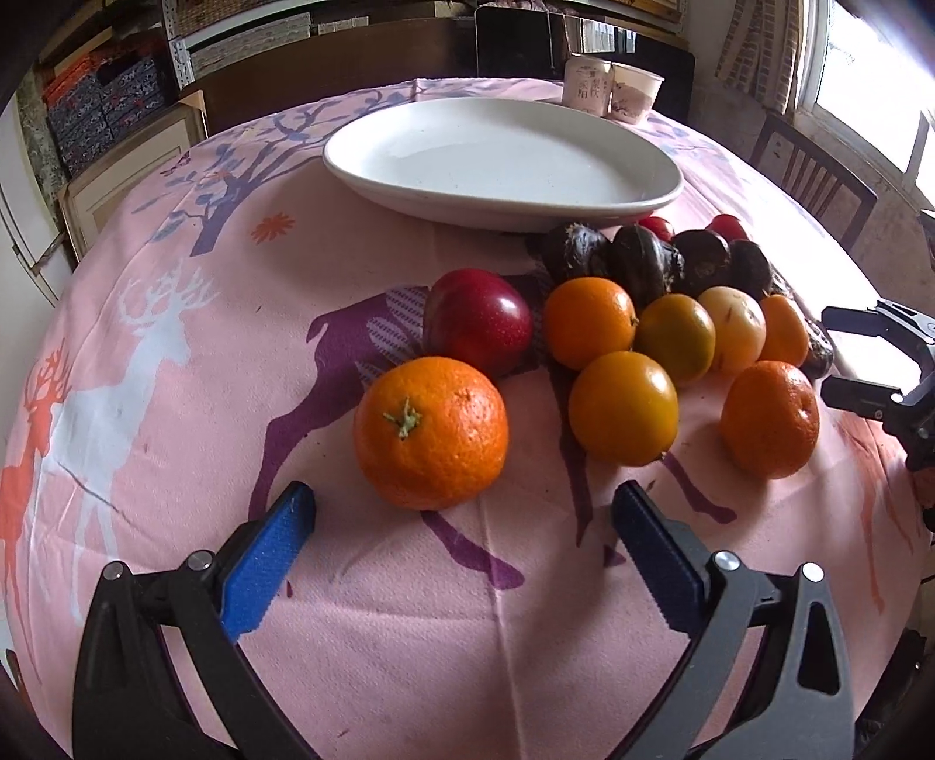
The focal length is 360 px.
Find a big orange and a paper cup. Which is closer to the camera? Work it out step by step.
Big orange: at (430, 425), depth ≈ 8.8 cm
Paper cup: at (634, 109), depth ≈ 33.2 cm
Depths: 8.8 < 33.2
Closer: big orange
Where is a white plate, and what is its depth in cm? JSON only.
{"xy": [468, 162], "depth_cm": 23.2}
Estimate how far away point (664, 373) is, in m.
0.104
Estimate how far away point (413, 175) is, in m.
0.218
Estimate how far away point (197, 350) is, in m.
0.146
